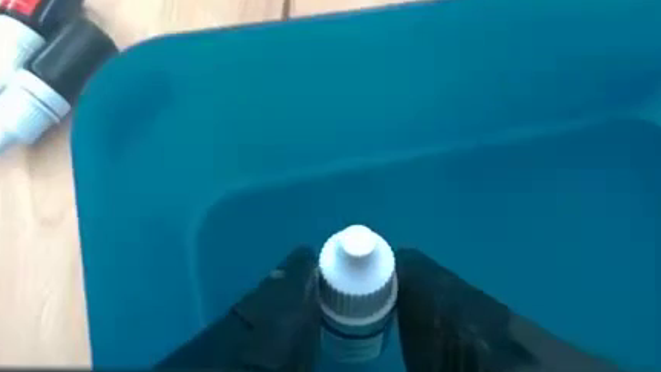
Range to point x=456, y=267, in inches? Leave out the unit.
Answer: 5.9
Range to point x=562, y=287, in inches? Leave out the unit.
Answer: 6.0
Range to point x=448, y=322, in inches? Leave out the unit.
Answer: 3.0
Range to point x=617, y=311, in inches? Leave out the unit.
Answer: 5.9
Range to point x=20, y=150, in inches? Leave out the unit.
Answer: 6.0
Range to point x=207, y=238, in inches? Leave out the unit.
Answer: 5.8
What's the z-distance of point x=335, y=257 from the camera, in inches? Leave out the unit.
Answer: 3.7
